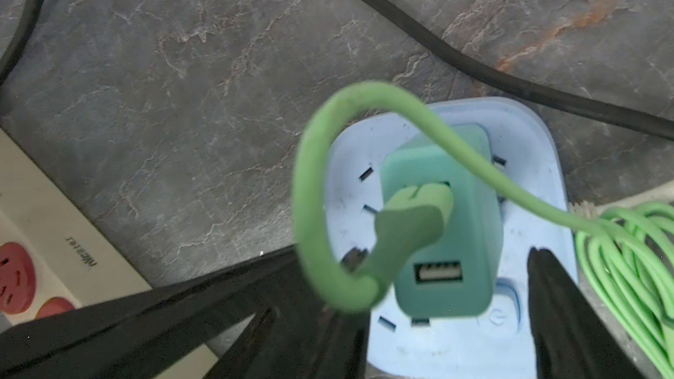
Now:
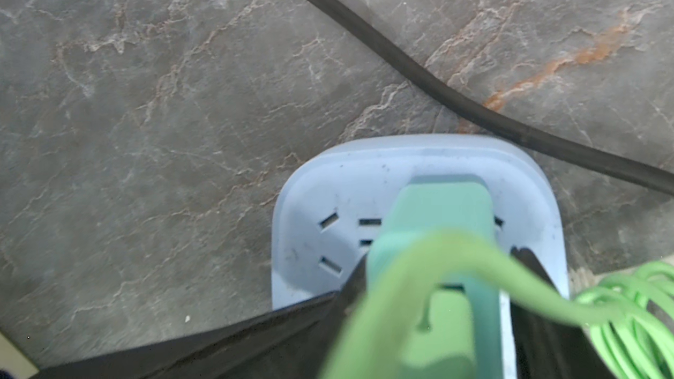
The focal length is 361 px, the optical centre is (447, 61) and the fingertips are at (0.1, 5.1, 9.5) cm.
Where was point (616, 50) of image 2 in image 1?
[611, 13]
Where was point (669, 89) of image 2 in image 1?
[663, 45]
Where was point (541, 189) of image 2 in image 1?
[538, 133]
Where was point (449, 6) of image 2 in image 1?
out of view
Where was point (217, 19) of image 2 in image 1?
[274, 10]
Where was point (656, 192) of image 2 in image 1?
[649, 136]
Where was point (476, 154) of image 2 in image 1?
[479, 107]
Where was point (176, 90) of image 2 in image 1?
[246, 69]
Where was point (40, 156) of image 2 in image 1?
[150, 126]
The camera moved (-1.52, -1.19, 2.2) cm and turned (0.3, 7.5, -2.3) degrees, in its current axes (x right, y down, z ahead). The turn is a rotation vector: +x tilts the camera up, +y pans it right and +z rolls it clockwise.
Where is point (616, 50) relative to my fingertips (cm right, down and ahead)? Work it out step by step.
Match in image 1: (611, 13)
Lens distortion: small
Without the rotation = (611, 13) rotated by (-0.3, -7.5, 2.3) degrees = (558, 23)
Shift in x = 558 - 616 = -58 px
Pixels from centre = 558 - 447 = 111 px
Depth = (focal length × move right - pixels from centre × move ahead) / shift = (361 × (-1.52) - 111 × 2.2) / (-58) = (-548.72 - 244.2) / (-58) = -792.92 / (-58) = 13.7 cm
Right of the camera = (x - centre x) × depth / focal length = (616 - 447) × 13.7 / 361 = 6.4 cm
Down from the camera = (y - centre y) × depth / focal length = (50 - 61) × 13.7 / 361 = -0.4 cm
From the fingertips = (right, down, depth) - fingertips = (6.4, -0.4, 13.7) - (0.1, 5.1, 9.5) = (6.3, -5.5, 4.2) cm
Would closing now pinch that exact spot? no
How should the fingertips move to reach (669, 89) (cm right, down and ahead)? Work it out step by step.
Match in image 1: (663, 45)
Lens distortion: small
Without the rotation = (663, 45) rotated by (-0.3, -7.5, 2.3) degrees = (604, 55)
Shift in x = 604 - 669 = -65 px
Pixels from centre = 604 - 447 = 157 px
Depth = (focal length × move right - pixels from centre × move ahead) / shift = (361 × (-1.52) - 157 × 2.2) / (-65) = (-548.72 - 345.4) / (-65) = -894.12 / (-65) = 13.8 cm
Right of the camera = (x - centre x) × depth / focal length = (669 - 447) × 13.8 / 361 = 8.5 cm
Down from the camera = (y - centre y) × depth / focal length = (89 - 61) × 13.8 / 361 = 1.1 cm
From the fingertips = (right, down, depth) - fingertips = (8.5, 1.1, 13.8) - (0.1, 5.1, 9.5) = (8.4, -4.0, 4.3) cm
Would closing now pinch that exact spot? no
